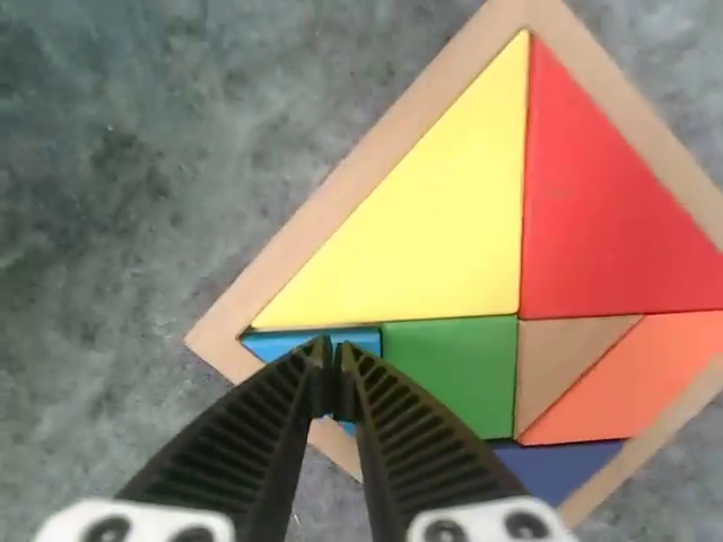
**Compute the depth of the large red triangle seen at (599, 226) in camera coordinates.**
Roughly 13.2 centimeters from the viewpoint.

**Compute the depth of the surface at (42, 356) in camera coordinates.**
Roughly 13.6 centimeters from the viewpoint.

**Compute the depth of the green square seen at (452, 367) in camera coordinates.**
Roughly 13.8 centimeters from the viewpoint.

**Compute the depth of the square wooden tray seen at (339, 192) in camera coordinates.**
Roughly 12.9 centimeters from the viewpoint.

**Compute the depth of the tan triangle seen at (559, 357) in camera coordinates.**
Roughly 13.8 centimeters from the viewpoint.

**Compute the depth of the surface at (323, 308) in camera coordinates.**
Roughly 13.3 centimeters from the viewpoint.

